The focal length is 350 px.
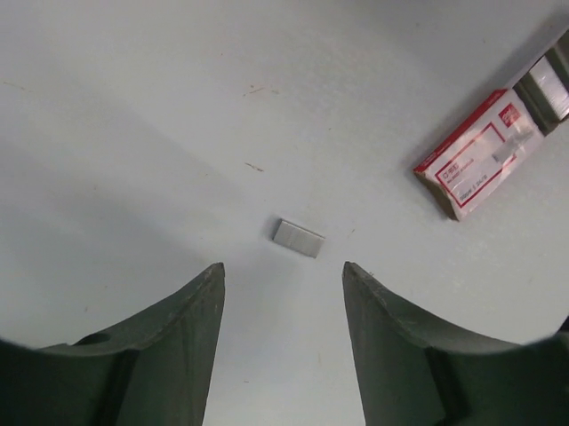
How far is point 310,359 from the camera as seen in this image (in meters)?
0.218

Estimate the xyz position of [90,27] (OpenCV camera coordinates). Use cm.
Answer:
(-8.8, -8.4, 15.3)

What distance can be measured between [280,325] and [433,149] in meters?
0.138

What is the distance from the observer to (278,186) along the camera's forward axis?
0.618 feet

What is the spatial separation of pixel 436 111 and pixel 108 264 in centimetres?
19.8

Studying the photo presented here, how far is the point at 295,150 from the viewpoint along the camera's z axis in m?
0.186

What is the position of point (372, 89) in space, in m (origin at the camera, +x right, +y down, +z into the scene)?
(0.046, -0.068, 0.187)

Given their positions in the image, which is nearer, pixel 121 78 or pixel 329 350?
pixel 121 78

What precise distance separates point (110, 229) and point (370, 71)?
0.158 metres

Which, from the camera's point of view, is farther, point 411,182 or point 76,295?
point 411,182

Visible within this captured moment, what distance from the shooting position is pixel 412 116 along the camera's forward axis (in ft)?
0.640

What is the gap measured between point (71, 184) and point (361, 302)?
0.145m

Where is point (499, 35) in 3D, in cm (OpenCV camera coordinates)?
(12.0, -10.2, 19.5)

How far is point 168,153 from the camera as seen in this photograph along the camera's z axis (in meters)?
0.172

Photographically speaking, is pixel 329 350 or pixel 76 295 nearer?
pixel 76 295

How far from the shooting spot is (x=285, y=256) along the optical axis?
0.198 m

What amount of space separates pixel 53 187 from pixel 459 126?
21.8 centimetres

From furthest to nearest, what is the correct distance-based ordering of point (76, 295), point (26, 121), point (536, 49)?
point (536, 49), point (76, 295), point (26, 121)

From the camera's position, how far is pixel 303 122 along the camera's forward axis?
0.183 m

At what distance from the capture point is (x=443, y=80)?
194mm

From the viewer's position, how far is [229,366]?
0.208 metres

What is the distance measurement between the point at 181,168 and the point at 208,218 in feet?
0.097

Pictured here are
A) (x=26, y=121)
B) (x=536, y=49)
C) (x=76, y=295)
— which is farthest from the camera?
(x=536, y=49)
